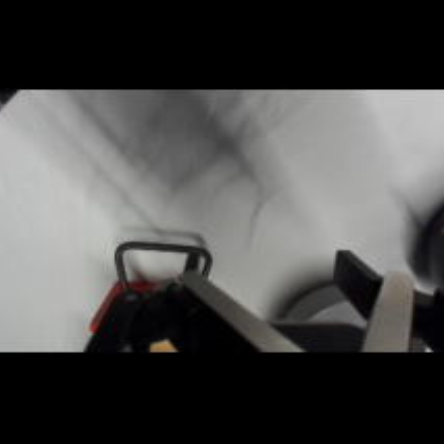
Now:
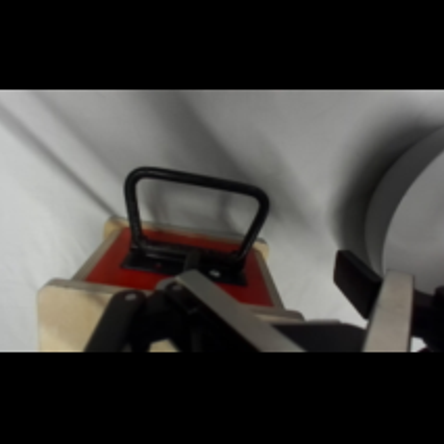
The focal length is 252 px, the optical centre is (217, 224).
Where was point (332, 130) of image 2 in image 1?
[255, 281]
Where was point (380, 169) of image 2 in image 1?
[288, 303]
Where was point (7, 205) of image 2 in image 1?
[37, 324]
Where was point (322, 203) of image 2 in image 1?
hidden
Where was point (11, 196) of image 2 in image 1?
[41, 319]
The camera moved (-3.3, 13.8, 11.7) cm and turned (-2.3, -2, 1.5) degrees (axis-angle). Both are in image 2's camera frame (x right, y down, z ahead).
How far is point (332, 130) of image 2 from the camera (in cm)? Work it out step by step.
Match in image 1: (255, 281)
Lens distortion: small
With the camera's turn undone = (255, 281) rotated by (2.3, 2, -1.5) degrees = (265, 270)
Shift in y = 270 − 130 = 140 px
Pixels from centre = 270 − 224 = 46 px
Depth = (focal length × move down − pixels from centre × move ahead) ÷ shift = (252 × 13.8 − 46 × 11.7) ÷ 140 = (3477.6 − 538.2) ÷ 140 = 2939.4 ÷ 140 = 21.0 cm
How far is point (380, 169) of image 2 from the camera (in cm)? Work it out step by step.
Match in image 1: (288, 303)
Lens distortion: small
With the camera's turn undone = (288, 303) rotated by (2.3, 2, -1.5) degrees = (299, 291)
Shift in y = 291 − 169 = 122 px
Pixels from centre = 291 − 224 = 67 px
Depth = (focal length × move down − pixels from centre × move ahead) ÷ shift = (252 × 13.8 − 67 × 11.7) ÷ 122 = (3477.6 − 783.9) ÷ 122 = 2693.7 ÷ 122 = 22.1 cm
